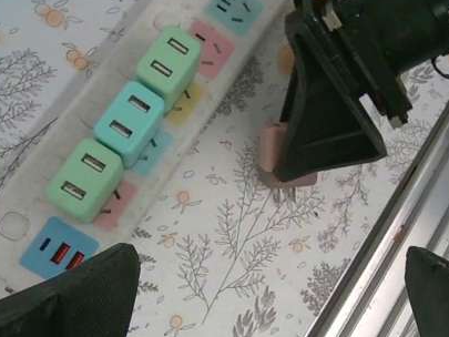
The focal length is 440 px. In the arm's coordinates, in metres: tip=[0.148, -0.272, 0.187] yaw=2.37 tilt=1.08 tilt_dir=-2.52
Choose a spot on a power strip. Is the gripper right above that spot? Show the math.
Power strip: at (10, 226)
Going straight down, the gripper lands at: (199, 266)
Gap right in the picture ≈ -0.117 m
Gap up in the picture ≈ 0.021 m
Picture right, in the arm's axes = (cos(yaw), sin(yaw)) = (cos(2.37), sin(2.37)) = (-0.717, 0.697)
Picture up, in the arm's axes = (-sin(yaw), cos(yaw)) = (-0.697, -0.717)
Move = gap right × picture right + gap up × picture up = -0.117 × (-0.717, 0.697) + 0.021 × (-0.697, -0.717) = (0.069, -0.097) m
New position = tip + move = (0.148, -0.272) + (0.069, -0.097) = (0.217, -0.369) m
Distance to move = √(0.069² + (-0.097)²) = 0.119 m
Lined up (within 0.02 m)? 0.119 ≥ 0.02, so no
